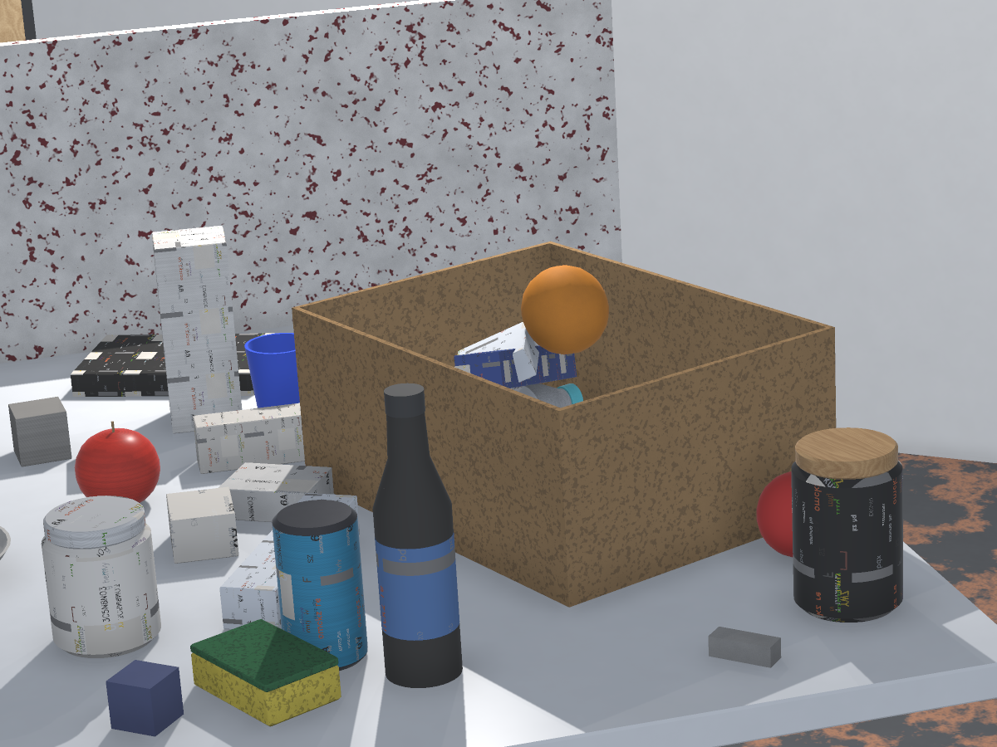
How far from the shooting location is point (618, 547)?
203.9 centimetres

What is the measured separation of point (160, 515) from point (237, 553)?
0.134 metres

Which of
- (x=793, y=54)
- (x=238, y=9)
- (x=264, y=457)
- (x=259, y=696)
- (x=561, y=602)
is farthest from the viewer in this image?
(x=238, y=9)

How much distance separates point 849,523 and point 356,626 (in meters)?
0.391

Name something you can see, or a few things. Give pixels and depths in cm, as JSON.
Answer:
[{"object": "box", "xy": [202, 524], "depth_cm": 214.8}, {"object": "can", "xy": [321, 578], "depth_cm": 190.0}]

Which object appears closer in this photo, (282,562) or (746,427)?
(282,562)

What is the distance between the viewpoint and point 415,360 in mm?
2125

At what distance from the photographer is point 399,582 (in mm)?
1869

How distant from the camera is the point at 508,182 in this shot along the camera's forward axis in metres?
2.812

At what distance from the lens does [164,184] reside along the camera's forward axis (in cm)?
271.2

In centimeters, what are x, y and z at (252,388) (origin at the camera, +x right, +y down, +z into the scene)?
(-25.5, 1.5, 257.0)

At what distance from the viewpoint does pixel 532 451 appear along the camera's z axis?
201.2 centimetres

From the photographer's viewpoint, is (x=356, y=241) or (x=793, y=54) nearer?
(x=356, y=241)

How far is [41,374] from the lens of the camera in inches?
105.45

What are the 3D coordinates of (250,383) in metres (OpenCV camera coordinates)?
(-0.257, 0.011, 2.569)

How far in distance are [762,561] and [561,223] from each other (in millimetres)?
837

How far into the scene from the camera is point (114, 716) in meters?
1.853

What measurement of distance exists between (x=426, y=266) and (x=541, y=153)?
7.15 inches
